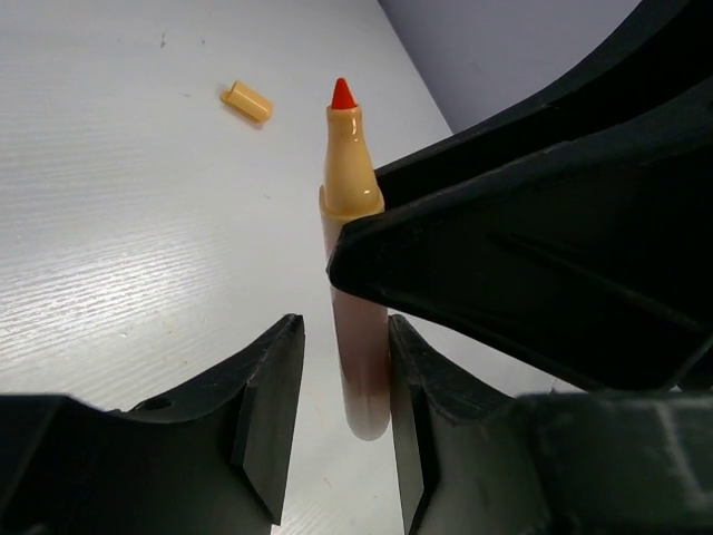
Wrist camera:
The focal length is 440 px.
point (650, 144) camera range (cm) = 7.6
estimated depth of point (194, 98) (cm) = 36.7
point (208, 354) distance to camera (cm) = 28.8
